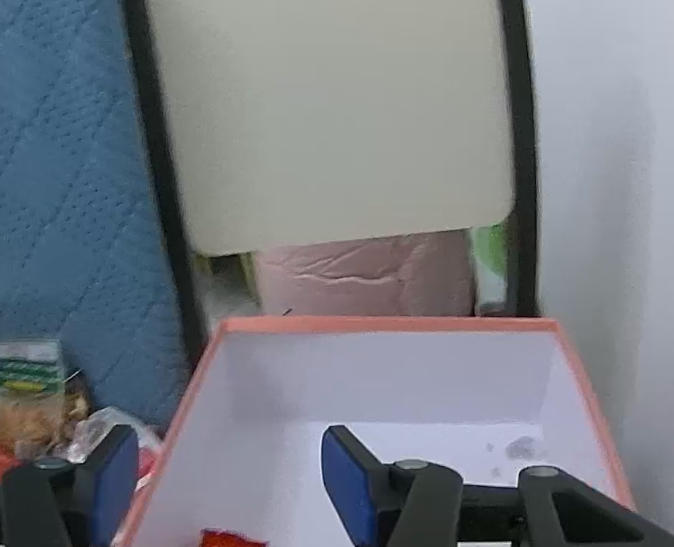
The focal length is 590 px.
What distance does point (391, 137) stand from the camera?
48.7 centimetres

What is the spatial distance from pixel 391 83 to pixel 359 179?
0.084 meters

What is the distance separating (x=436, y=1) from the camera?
1.465 ft

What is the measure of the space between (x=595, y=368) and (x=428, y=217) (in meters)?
0.411

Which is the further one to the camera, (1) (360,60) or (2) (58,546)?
(1) (360,60)

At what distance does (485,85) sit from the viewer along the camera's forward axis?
1.559 ft

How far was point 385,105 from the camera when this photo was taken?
0.476 m

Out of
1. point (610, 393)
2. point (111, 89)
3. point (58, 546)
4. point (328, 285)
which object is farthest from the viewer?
point (328, 285)

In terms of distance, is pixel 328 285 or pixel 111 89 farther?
pixel 328 285

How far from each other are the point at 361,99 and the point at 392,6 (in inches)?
3.18

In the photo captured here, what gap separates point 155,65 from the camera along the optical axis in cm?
44.6

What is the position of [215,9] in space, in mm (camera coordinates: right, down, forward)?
(-89, -210, 436)

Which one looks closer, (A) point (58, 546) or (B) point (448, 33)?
(A) point (58, 546)

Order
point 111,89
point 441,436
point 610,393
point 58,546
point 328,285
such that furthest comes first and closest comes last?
point 328,285 → point 610,393 → point 441,436 → point 111,89 → point 58,546

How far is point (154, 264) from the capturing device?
1.519 ft

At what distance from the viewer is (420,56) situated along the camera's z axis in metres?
0.463

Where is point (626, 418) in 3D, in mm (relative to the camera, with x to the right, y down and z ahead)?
(368, 172, 674)

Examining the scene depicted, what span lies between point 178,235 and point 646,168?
48.6 cm

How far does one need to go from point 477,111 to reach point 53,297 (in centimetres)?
39.4

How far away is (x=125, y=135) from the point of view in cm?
42.0

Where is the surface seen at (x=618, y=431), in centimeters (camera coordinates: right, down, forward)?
(36.7, 19.3, 69.2)

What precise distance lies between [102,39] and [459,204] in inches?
12.59

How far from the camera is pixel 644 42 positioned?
52.9cm
